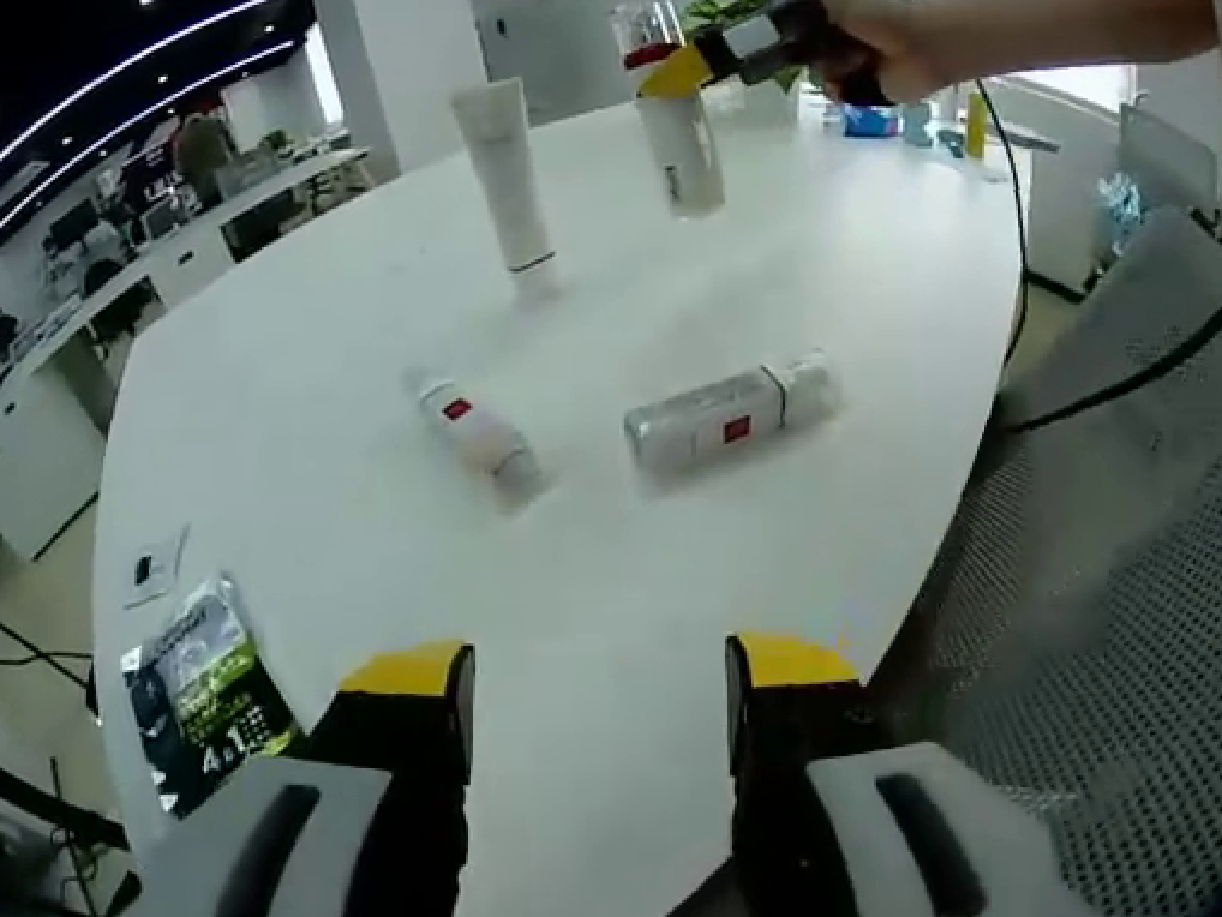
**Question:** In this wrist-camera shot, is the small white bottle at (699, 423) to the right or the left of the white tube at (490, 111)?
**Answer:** right

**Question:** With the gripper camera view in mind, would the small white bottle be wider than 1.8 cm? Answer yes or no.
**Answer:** yes

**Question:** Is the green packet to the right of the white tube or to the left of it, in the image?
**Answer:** left

